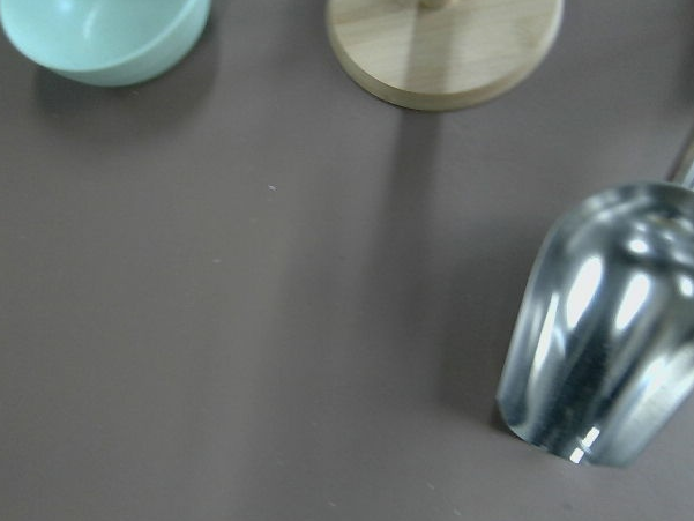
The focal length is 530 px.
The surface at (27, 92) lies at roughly 38 centimetres from the camera.
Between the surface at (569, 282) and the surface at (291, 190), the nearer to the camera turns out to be the surface at (569, 282).
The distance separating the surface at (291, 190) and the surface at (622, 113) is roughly 21 centimetres.
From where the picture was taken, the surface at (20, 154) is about 37 centimetres away.
